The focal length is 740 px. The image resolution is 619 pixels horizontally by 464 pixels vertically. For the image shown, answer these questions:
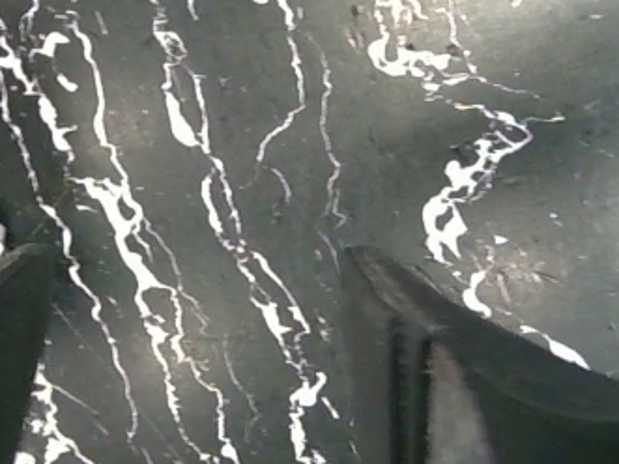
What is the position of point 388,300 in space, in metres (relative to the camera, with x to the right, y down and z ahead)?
(0.011, 0.010, 0.113)

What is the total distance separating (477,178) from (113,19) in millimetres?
178

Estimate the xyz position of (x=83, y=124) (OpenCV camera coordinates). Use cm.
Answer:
(-11.1, -5.3, 35.0)

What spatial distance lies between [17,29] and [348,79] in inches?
6.72

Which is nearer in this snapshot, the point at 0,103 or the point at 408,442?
the point at 408,442

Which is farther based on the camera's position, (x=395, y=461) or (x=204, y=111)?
(x=204, y=111)

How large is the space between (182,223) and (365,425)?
0.234 metres

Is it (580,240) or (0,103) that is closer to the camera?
(580,240)

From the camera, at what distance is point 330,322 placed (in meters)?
0.338

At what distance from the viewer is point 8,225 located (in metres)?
0.382

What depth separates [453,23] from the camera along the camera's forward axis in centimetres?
28.4

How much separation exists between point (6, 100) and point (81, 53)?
54 millimetres

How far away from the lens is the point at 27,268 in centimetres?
12.6

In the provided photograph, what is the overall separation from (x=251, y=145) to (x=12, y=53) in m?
0.136

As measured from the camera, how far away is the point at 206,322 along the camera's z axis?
0.359 meters

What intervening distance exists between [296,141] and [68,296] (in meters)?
0.156

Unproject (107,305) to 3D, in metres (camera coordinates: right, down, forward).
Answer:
(-0.105, 0.038, 0.376)

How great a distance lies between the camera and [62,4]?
33.5 cm

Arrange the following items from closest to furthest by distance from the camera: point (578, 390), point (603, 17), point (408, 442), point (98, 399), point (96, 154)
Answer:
point (578, 390)
point (408, 442)
point (603, 17)
point (96, 154)
point (98, 399)

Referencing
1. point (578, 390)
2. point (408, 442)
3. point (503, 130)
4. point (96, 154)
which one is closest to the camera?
point (578, 390)

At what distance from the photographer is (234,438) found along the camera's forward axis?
373 millimetres

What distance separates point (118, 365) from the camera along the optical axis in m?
0.384

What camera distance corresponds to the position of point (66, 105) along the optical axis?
0.350m
